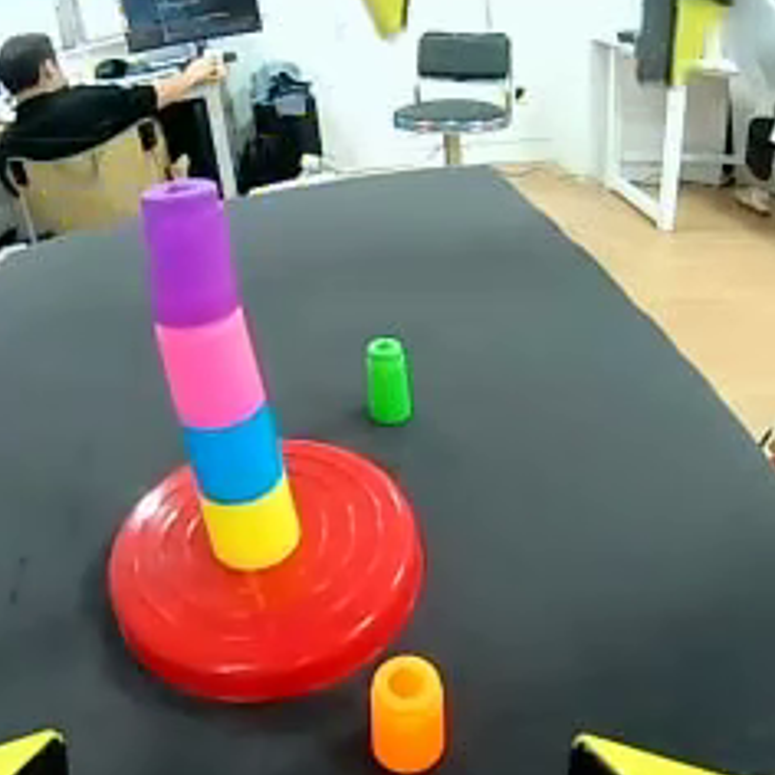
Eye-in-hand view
distance between the green cylinder at pixel (389, 356) and the orange cylinder at pixel (408, 684): 237 mm.
the pink cylinder at pixel (211, 372) width estimate: 38 mm.
